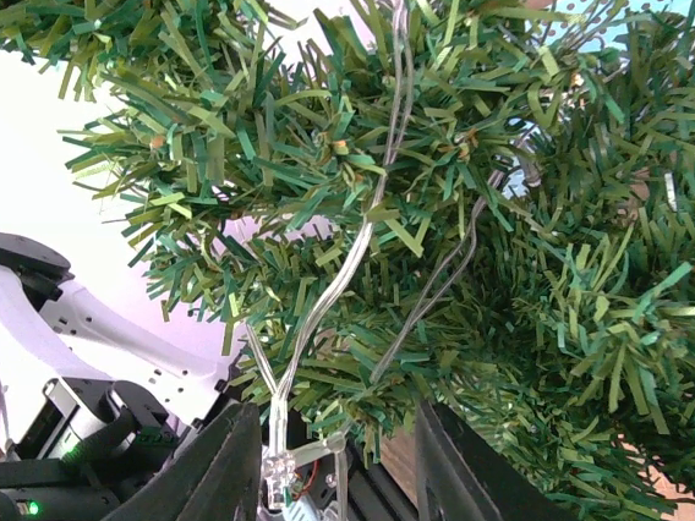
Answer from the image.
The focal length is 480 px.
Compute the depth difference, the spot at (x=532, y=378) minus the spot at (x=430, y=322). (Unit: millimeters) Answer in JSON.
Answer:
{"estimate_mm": 27}
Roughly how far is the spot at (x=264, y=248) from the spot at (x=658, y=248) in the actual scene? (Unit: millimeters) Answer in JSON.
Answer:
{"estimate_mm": 125}
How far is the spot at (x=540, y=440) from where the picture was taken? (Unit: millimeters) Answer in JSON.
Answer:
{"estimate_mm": 167}
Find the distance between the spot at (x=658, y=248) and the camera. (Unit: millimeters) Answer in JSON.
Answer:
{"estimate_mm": 155}
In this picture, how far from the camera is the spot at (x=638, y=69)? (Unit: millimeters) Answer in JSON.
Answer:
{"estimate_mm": 145}
